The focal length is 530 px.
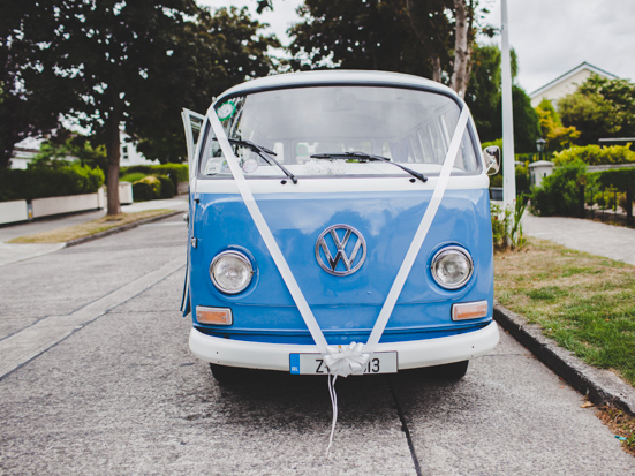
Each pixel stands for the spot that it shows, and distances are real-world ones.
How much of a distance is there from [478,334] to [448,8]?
1179 centimetres

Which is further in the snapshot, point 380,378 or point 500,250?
point 500,250

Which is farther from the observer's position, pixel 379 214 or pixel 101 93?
pixel 101 93

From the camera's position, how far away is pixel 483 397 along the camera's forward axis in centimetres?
354

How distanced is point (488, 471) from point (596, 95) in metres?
38.5

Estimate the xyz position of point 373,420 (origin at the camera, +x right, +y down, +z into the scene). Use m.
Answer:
(0.34, 1.10, 3.22)

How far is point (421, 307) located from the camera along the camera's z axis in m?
2.99

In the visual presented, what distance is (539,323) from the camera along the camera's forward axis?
4683 mm

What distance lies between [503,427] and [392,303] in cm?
101

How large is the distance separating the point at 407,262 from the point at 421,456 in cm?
102

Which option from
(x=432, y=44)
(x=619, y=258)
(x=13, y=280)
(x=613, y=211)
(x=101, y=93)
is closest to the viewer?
(x=619, y=258)

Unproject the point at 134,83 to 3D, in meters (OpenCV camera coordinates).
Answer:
(-6.09, -5.14, 17.88)

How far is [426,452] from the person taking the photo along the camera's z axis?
9.24ft

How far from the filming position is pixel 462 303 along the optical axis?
9.97 ft

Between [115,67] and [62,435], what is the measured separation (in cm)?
1615

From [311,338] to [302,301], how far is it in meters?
0.22

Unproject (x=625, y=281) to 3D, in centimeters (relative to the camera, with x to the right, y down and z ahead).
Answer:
(336, 48, 579)

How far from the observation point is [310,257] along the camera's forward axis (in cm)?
296

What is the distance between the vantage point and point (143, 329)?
17.8 feet

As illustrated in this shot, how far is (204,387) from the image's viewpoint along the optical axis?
3.84 metres

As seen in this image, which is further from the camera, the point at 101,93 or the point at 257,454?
the point at 101,93

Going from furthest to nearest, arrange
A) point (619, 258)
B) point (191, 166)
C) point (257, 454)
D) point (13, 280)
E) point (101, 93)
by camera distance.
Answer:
point (101, 93) > point (13, 280) > point (619, 258) > point (191, 166) > point (257, 454)

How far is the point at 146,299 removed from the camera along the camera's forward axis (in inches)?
266
